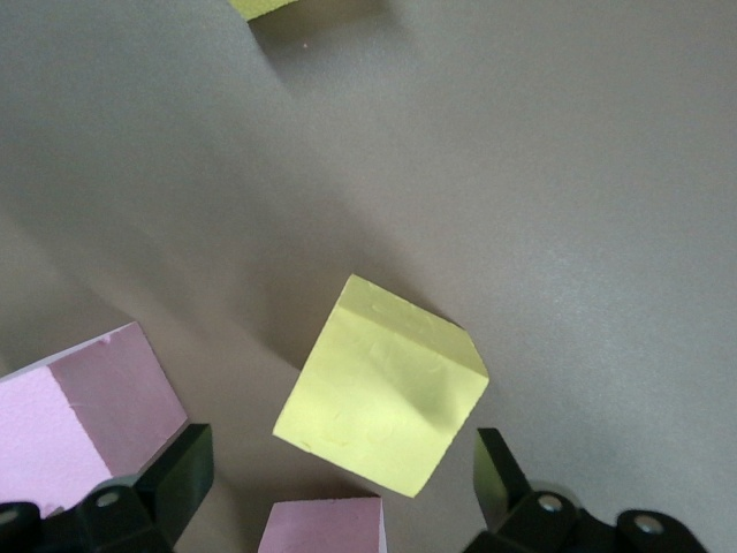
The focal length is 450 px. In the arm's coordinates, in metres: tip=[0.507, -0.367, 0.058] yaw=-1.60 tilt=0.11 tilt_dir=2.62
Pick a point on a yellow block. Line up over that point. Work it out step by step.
Yellow block: pixel (380, 398)
Where the gripper would land: (346, 440)
Offset right in the picture ≈ 0.012 m
Offset up in the picture ≈ 0.017 m
Picture right, in the arm's axes = (cos(yaw), sin(yaw)) = (cos(-1.60), sin(-1.60)) = (-0.029, -1.000)
Picture up, in the arm's axes = (-sin(yaw), cos(yaw)) = (1.000, -0.029)
Move = offset right × picture right + offset up × picture up = 0.012 × (-0.029, -1.000) + 0.017 × (1.000, -0.029) = (0.017, -0.012) m
Target = tip + move = (0.507, -0.367) + (0.017, -0.012) = (0.524, -0.379) m
Distance to move = √(0.017² + (-0.012)²) = 0.021 m
Lined up already (within 0.02 m)? 0.021 ≥ 0.02, so no
